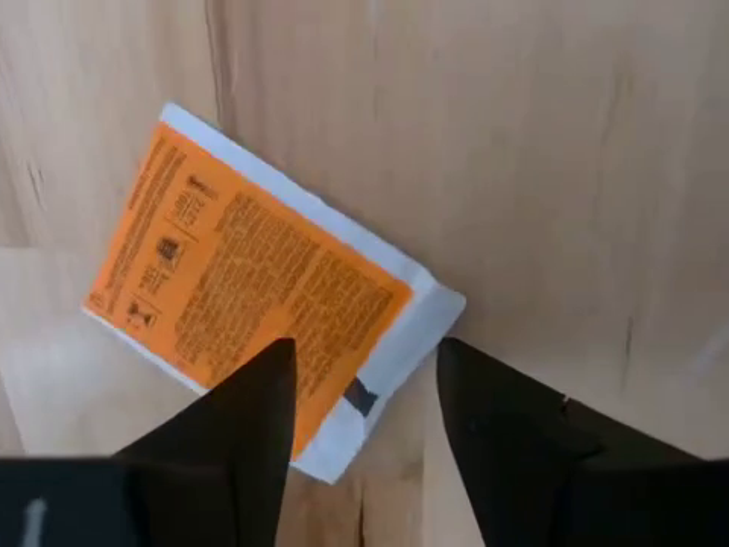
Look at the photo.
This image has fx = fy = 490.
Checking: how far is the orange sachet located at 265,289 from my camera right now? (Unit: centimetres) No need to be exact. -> 12 centimetres
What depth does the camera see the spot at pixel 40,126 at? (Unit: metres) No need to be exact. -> 0.12 metres
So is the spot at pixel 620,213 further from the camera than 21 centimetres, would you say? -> no
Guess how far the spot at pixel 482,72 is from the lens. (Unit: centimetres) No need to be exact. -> 10 centimetres
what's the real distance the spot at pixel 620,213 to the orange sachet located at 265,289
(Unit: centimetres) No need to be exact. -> 8 centimetres
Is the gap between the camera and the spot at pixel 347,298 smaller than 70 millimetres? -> no
